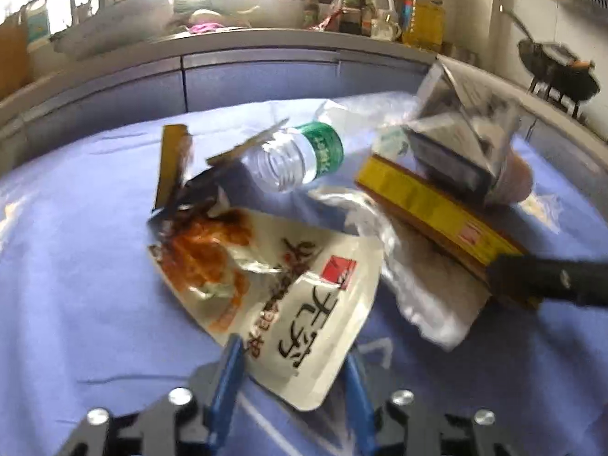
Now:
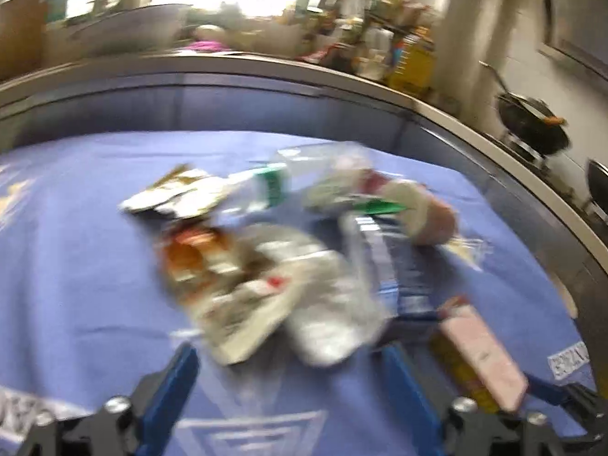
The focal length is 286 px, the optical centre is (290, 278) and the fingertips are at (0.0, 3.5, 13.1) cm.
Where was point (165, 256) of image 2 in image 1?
[174, 267]
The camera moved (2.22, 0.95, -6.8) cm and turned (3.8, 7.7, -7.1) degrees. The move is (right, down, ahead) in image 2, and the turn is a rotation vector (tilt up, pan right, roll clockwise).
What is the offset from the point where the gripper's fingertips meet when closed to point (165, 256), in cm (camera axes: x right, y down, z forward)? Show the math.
In image 1: (174, 267)
Lens distortion: too large to triangulate
Depth ≈ 20.8 cm
Right of the camera ≈ -9.8 cm
Down from the camera ≈ -1.8 cm
From the fingertips = (right, down, depth) − fingertips = (-9.8, -1.8, 20.8) − (0.0, 3.5, 13.1) = (-9.8, -5.3, 7.7) cm
Between the fingers? no
